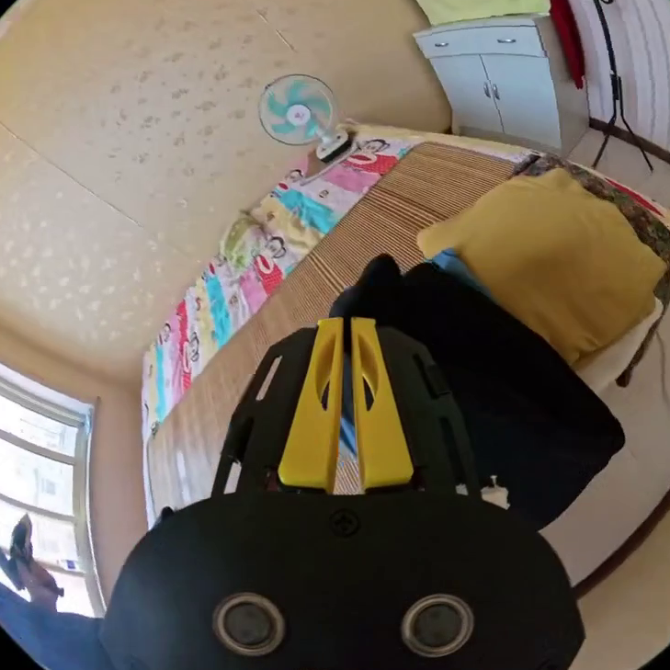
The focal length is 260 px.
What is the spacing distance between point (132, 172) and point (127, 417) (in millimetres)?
2083

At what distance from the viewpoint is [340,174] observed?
1214mm

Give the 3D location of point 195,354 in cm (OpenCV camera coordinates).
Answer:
(-84.3, 12.1, 141.4)

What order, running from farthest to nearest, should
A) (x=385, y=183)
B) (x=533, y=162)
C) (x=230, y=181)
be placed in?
(x=230, y=181) > (x=385, y=183) > (x=533, y=162)

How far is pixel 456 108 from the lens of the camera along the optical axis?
4.926 feet

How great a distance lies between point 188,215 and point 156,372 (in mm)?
1206

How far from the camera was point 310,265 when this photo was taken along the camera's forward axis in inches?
41.64

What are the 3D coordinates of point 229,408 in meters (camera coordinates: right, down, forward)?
(-0.456, 0.318, 1.027)

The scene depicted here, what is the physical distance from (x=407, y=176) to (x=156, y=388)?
206.2cm

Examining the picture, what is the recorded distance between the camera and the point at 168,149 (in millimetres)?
1174

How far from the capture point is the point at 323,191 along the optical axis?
1.244 metres

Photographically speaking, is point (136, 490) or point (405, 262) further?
point (136, 490)

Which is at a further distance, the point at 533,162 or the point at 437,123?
the point at 437,123

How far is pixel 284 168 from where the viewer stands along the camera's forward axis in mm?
1583

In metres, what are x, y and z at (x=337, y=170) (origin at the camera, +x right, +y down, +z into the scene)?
(0.011, -0.914, 1.249)

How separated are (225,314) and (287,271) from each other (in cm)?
48.1

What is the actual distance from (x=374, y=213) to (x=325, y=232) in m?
0.254

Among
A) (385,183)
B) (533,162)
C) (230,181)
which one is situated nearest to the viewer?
(533,162)

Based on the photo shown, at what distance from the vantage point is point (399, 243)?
801mm

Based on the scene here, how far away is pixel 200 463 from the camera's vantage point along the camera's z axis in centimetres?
101.2

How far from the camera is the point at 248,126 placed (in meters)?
1.293

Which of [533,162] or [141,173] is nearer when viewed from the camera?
[533,162]

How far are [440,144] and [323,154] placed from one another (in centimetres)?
78.7
